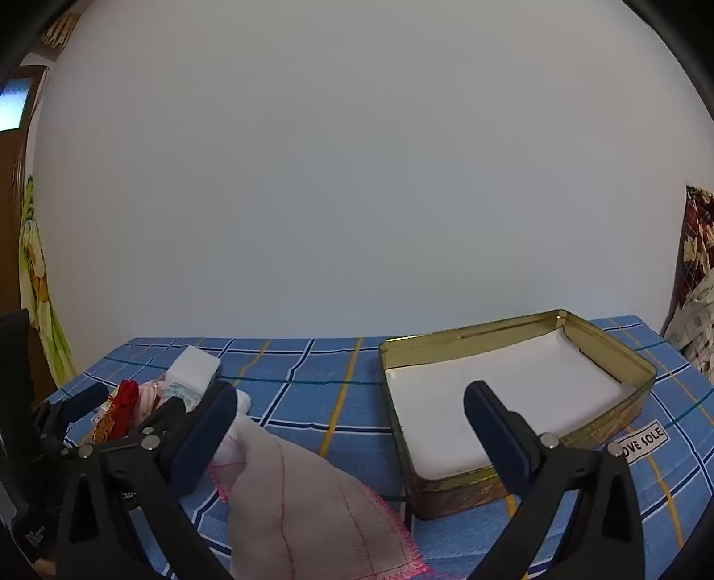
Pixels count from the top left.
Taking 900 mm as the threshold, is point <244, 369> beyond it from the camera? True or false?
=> false
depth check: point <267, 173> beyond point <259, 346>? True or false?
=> false
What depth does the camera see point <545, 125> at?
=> 259 mm
